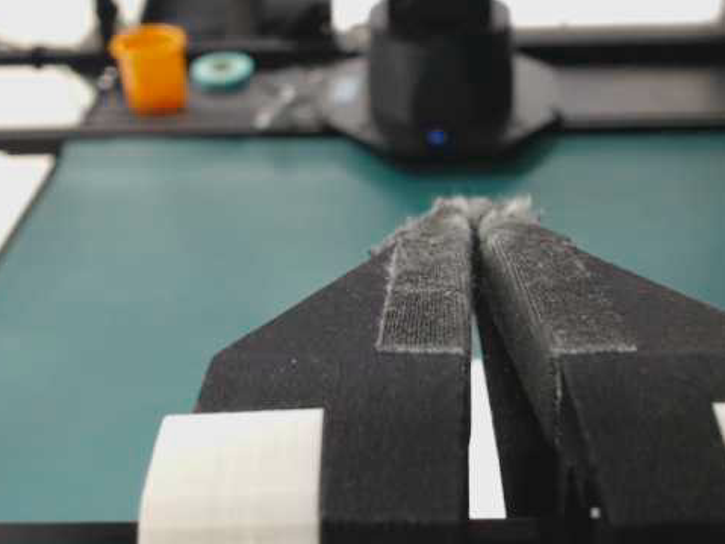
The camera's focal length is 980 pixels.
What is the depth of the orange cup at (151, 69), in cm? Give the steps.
Actual span ≈ 5.1 cm
Edge pixels: (120, 69), (185, 69)
Span in the image = 185 - 120 = 65 px
Depth = focal length · actual span / span in the image = 980 · 5.1 / 65 = 76.9 cm
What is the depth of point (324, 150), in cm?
77.2
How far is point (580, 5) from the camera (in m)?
0.917
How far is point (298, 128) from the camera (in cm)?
77.9
